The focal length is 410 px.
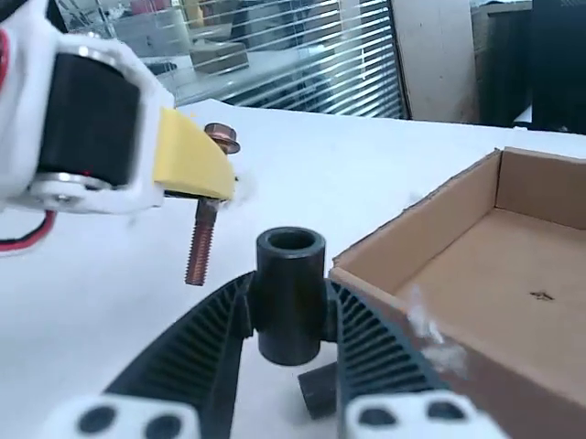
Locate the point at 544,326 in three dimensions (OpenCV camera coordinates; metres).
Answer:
(0.108, 0.048, 0.185)

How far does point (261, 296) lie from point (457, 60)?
55.46 inches

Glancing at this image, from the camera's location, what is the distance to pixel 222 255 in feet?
0.905

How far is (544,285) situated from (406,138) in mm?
224

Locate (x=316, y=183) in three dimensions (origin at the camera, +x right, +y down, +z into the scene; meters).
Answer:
(0.013, -0.031, 0.347)

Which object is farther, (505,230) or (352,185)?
(352,185)

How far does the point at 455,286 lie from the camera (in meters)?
0.216

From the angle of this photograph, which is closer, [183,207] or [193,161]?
[193,161]

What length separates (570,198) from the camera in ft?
0.782

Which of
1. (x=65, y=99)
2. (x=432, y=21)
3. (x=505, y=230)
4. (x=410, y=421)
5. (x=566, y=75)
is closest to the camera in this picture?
(x=410, y=421)

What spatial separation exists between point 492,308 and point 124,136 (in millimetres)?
176

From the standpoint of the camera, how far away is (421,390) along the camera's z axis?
3.20 inches

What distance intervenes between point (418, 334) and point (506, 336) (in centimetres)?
5.5

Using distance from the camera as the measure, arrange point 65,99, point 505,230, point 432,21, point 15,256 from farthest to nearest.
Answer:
point 432,21
point 15,256
point 505,230
point 65,99

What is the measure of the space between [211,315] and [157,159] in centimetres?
6.6

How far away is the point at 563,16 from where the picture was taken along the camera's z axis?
544mm

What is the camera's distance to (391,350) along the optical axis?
93 millimetres

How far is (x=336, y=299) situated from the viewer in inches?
4.52

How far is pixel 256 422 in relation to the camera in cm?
16.8

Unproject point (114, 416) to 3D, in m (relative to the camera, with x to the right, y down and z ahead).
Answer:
(-0.032, 0.034, 0.071)

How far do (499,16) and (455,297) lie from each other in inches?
60.92

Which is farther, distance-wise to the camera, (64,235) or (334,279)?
(64,235)

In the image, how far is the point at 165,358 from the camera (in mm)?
88
